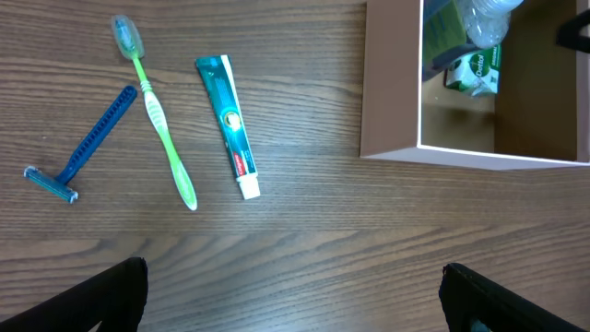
If things can only be pushed leftward in the camera's view, which of the blue razor seen at x=53, y=184 or the teal toothpaste tube seen at x=214, y=65 should be pushed to widen the gap between them?
Answer:
The blue razor
Which side edge of the frame is the green toothbrush seen at x=127, y=38 closest to: left or right?
Answer:
Left
If someone named the wrong side of the teal toothpaste tube seen at x=214, y=65 for the blue razor seen at x=53, y=184 from the camera's view, which side would a correction say: left or right?
Answer:
Left
